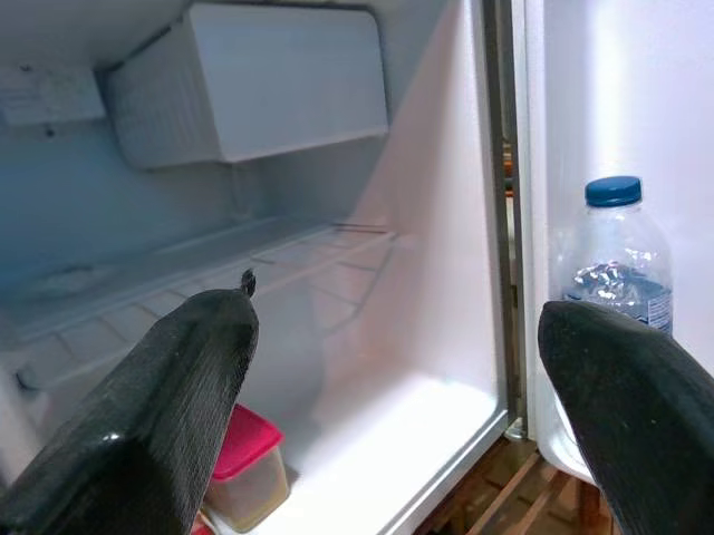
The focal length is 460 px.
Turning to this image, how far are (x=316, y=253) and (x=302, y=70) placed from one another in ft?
0.554

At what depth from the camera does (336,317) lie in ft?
1.834

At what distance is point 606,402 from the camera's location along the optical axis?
0.077 m

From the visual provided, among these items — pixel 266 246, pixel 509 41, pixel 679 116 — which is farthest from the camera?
pixel 266 246

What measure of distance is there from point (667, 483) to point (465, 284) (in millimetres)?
393

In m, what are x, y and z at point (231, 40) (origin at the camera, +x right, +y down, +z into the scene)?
(-0.094, -0.165, 0.319)

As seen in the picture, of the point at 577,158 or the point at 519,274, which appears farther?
the point at 519,274

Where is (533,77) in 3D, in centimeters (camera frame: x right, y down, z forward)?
(13.1, -14.9, 34.4)

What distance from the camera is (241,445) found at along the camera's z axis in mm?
364

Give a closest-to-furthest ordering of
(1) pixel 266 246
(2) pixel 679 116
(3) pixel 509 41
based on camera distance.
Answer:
(2) pixel 679 116 < (3) pixel 509 41 < (1) pixel 266 246

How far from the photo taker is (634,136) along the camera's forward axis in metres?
0.310

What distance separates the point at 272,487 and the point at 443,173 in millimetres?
316

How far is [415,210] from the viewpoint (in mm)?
460

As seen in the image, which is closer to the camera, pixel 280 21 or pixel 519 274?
pixel 280 21

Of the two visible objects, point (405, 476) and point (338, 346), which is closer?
point (405, 476)

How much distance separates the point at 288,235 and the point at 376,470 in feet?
0.876

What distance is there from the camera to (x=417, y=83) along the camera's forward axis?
16.29 inches

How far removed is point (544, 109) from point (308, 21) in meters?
0.201

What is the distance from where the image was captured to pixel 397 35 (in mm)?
410

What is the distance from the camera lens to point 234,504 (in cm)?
35.4

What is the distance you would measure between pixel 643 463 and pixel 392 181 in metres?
0.419

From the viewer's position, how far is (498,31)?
36.7cm

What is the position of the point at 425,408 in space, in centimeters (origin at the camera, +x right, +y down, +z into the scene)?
(6.8, 15.0, 49.2)
